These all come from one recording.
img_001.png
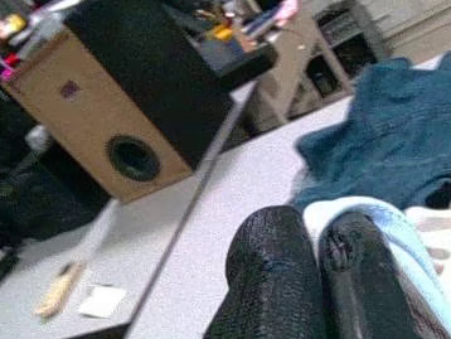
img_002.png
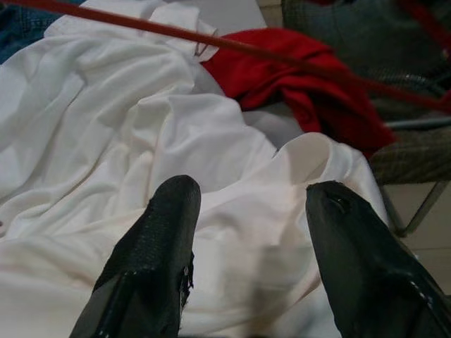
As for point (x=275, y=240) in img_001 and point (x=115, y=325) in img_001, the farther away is point (x=115, y=325) in img_001.
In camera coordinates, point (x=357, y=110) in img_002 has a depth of 28 cm.
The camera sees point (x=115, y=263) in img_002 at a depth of 6 cm.
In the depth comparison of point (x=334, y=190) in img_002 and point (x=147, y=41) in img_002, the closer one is point (x=334, y=190) in img_002.
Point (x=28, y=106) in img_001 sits 101 cm from the camera.
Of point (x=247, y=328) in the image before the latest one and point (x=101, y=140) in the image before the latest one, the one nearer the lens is point (x=247, y=328) in the image before the latest one.
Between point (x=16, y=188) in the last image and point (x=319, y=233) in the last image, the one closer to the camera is point (x=319, y=233) in the last image.
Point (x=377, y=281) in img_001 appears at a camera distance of 7 cm.
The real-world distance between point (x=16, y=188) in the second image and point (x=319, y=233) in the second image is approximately 19 cm.
